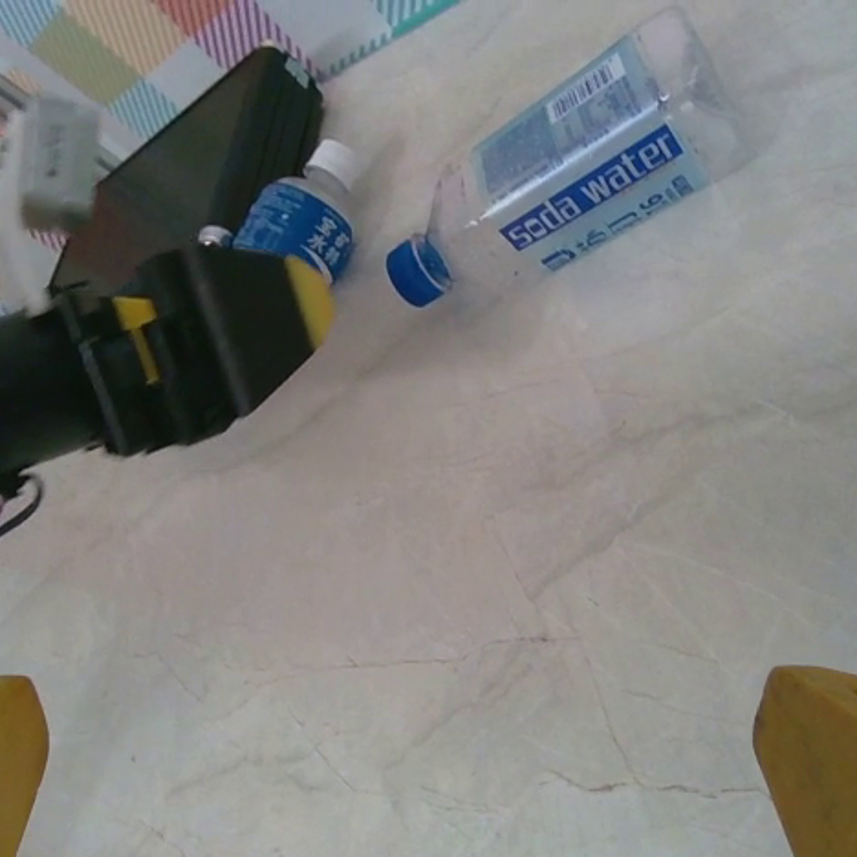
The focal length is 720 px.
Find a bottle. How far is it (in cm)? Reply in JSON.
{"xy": [638, 132], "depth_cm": 26.8}
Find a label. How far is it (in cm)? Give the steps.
Location: (292, 220)
Opposite edges: (251, 211), (352, 248)
Size in pixels = √((352 − 251)² + (248 − 211)²) = 108 px
True size ≈ 6.4 cm
Distance = focal length × true size / size in pixels = 720 × 6.4 / 108 = 42.7 cm
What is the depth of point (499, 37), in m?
0.449
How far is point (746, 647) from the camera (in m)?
0.219
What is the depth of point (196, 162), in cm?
52.5
